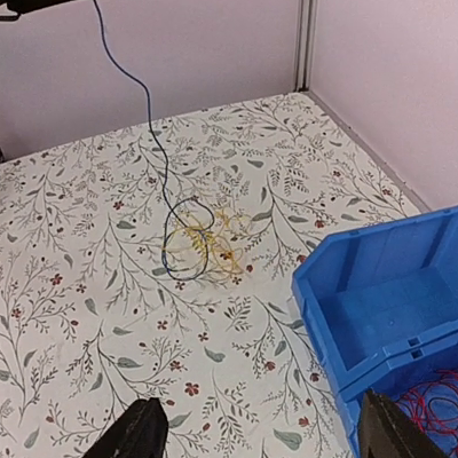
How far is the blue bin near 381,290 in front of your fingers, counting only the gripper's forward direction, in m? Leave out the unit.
0.34
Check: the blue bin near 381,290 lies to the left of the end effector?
No
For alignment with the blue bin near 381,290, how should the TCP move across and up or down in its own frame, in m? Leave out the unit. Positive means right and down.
[0.17, 0.21]
